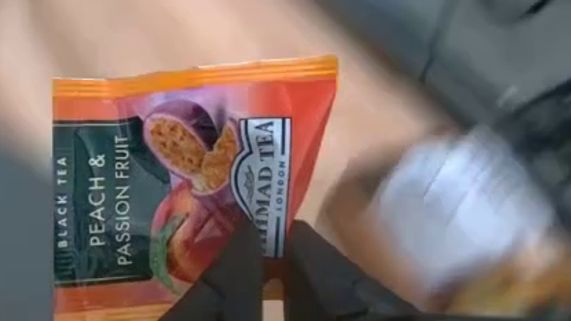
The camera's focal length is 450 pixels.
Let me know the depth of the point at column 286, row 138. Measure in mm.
approx. 109 millimeters
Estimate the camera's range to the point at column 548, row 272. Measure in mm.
approx. 243 millimeters
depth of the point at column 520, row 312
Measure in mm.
approx. 243 millimeters
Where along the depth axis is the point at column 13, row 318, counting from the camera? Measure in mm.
approx. 242 millimeters
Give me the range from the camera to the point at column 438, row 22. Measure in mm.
approx. 1717 millimeters
